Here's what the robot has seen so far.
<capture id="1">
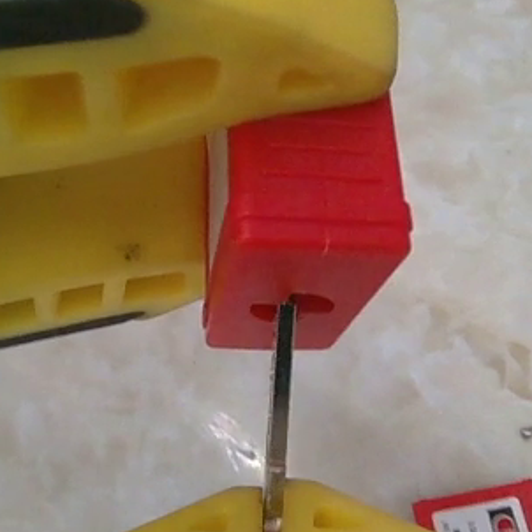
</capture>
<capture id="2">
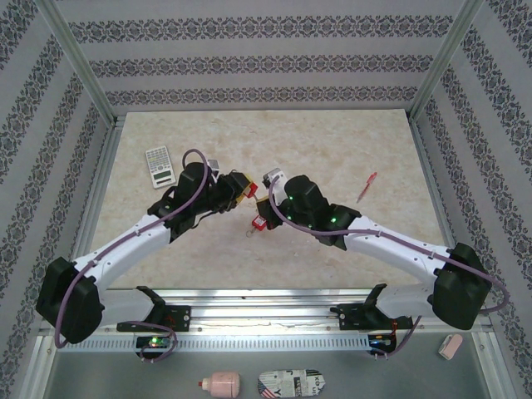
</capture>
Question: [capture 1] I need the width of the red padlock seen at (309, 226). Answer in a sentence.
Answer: My estimate is 2.1 centimeters.

